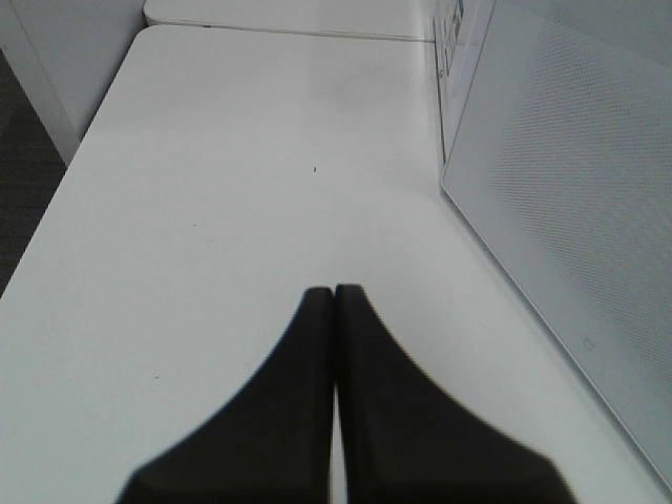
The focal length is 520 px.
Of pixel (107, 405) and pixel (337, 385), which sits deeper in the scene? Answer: Measured from the camera, the farther of pixel (107, 405) and pixel (337, 385) is pixel (107, 405).
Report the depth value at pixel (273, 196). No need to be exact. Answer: The photo places pixel (273, 196) at a depth of 0.47 m.
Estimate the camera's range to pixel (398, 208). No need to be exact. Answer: The camera sees pixel (398, 208) at a depth of 0.47 m.
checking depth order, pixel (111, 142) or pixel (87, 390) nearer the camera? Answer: In the depth comparison of pixel (111, 142) and pixel (87, 390), the closer one is pixel (87, 390).
